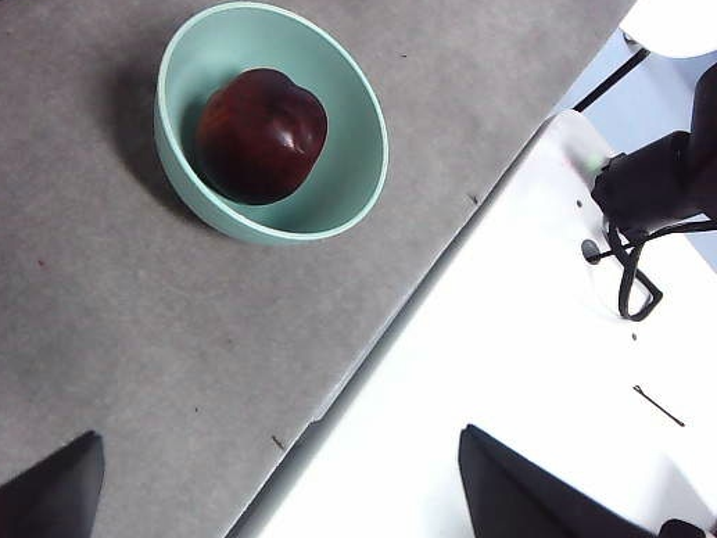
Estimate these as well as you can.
Must the jaws be moved left so they line up with the bowl at (x=192, y=64)? (Y/N) Y.
Estimate the distance from the camera to the bowl at (x=192, y=64). Answer in metres. About 0.310 metres.
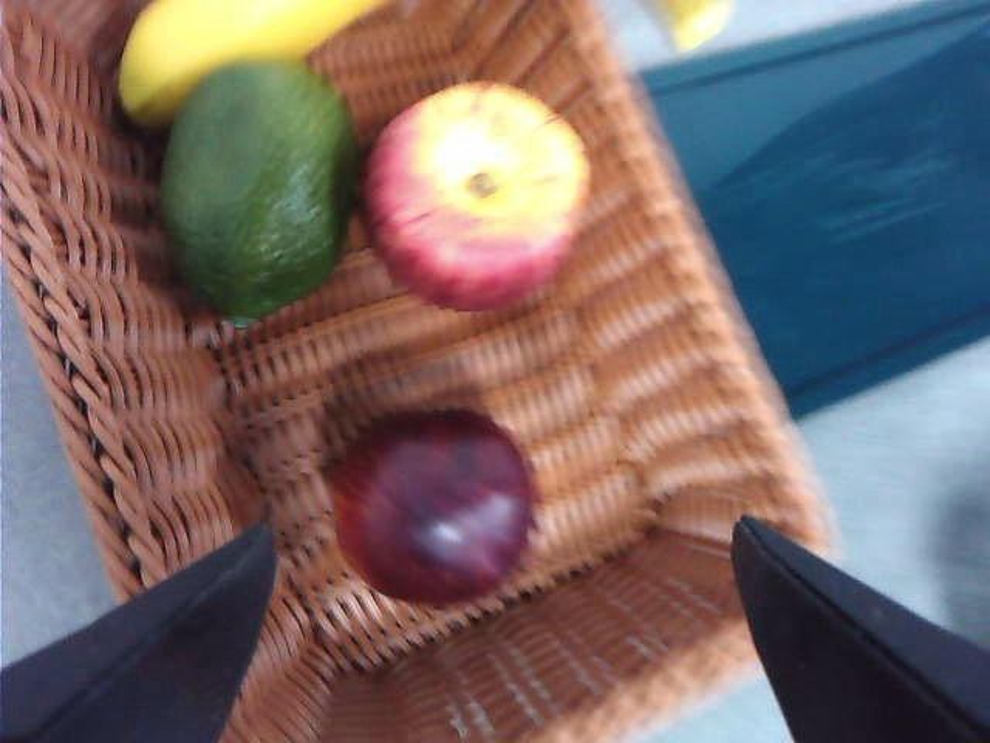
Must the jaws be moved left so they line up with the plum at (x=436, y=502)? (Y/N) Y.
Estimate the distance from the camera to the wicker basket at (x=650, y=389). Answer in metres. About 0.253 metres.
